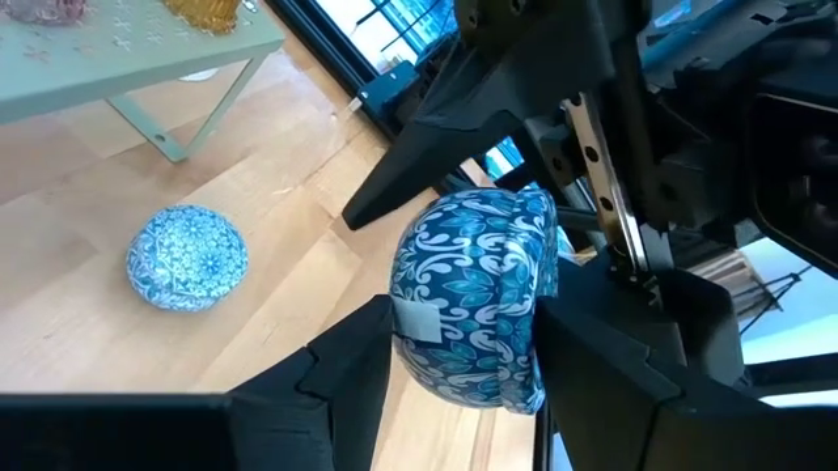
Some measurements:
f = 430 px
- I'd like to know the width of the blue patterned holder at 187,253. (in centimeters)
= 6.3
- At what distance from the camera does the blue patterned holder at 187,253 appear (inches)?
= 9.6
